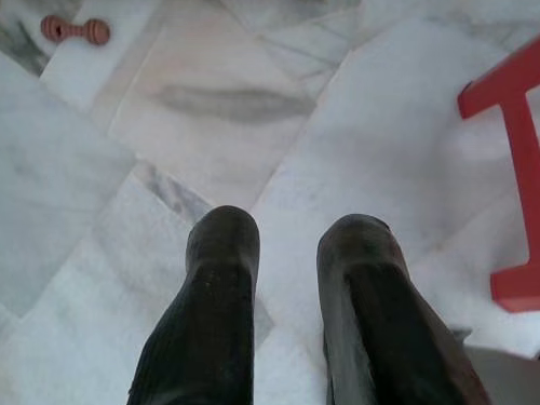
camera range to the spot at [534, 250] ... 53 cm.
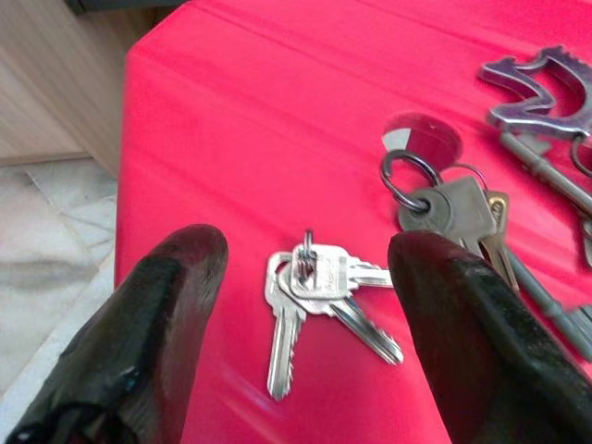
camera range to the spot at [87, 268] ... 63 cm.
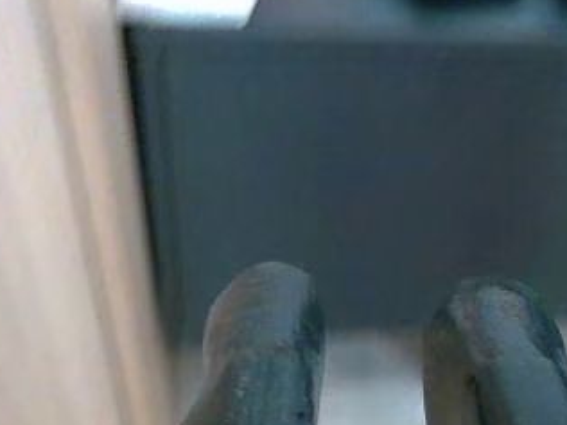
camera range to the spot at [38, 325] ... 45 cm.
